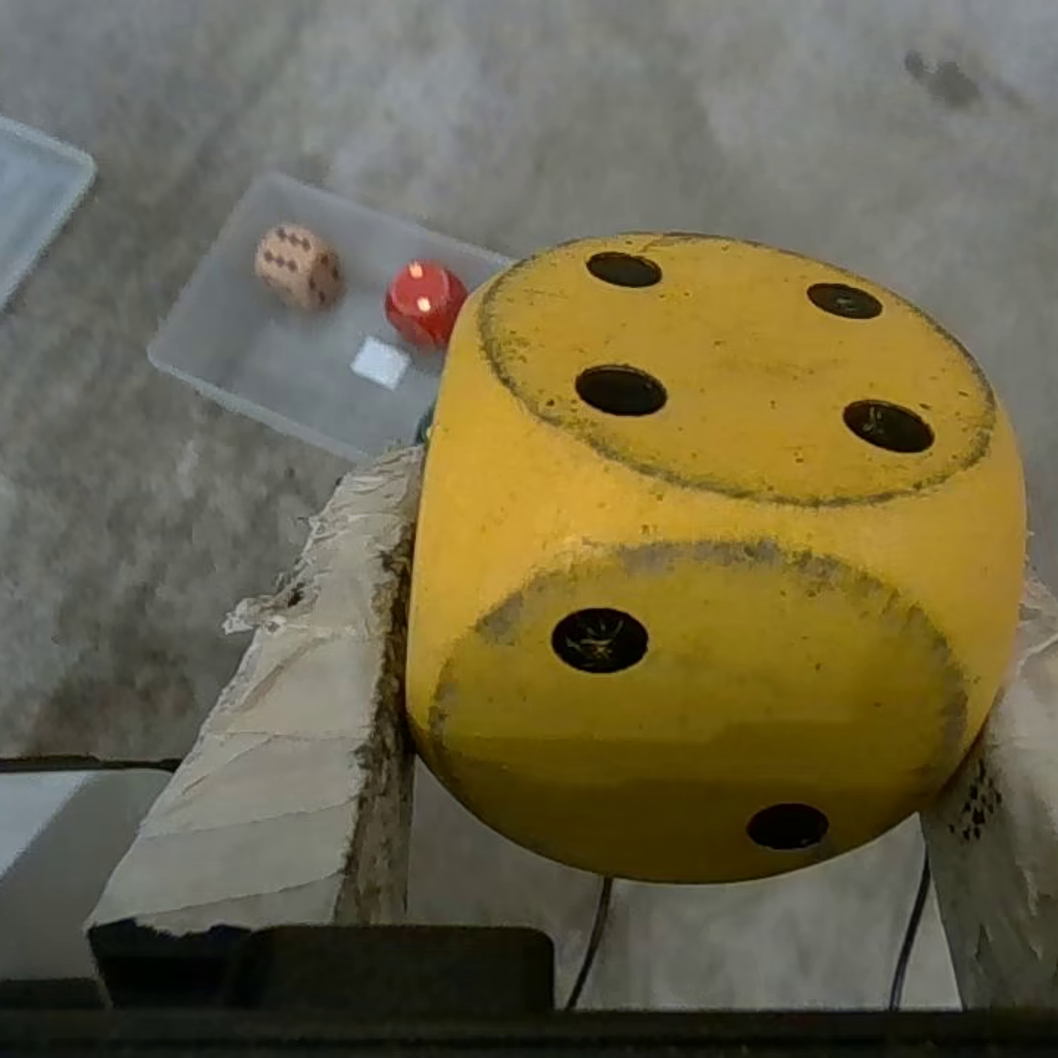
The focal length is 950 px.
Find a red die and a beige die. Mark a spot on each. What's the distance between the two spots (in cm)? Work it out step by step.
Red die: at (428, 291), depth: about 72.1 cm
Beige die: at (297, 262), depth: about 74.3 cm
Difference in the image plane: about 11.1 cm
Depth difference = 74.3 - 72.1 = 2.2 cm
Total distance = sqrt(difference in the image plane^2 + depth difference^2) = sqrt(11.1^2 + 2.2^2) = 11.3 cm
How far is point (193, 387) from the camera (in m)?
0.770
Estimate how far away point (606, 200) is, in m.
0.795
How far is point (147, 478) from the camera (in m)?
0.758
